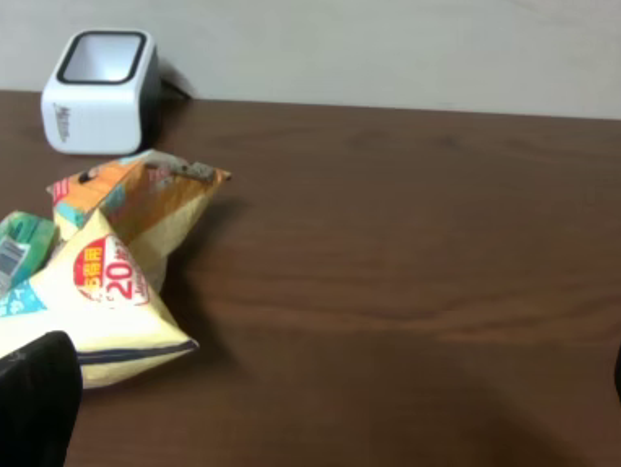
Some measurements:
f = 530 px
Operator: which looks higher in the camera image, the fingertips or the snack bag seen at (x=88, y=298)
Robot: The snack bag seen at (x=88, y=298).
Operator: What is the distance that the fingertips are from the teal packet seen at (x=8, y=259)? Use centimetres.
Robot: 27.2 cm.
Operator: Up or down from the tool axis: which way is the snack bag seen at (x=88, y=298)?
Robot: Down.
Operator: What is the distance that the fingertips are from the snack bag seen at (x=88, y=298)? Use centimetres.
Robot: 17.2 cm.
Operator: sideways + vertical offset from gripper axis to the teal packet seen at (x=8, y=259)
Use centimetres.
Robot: Left by 18.6 cm / down by 8.9 cm.
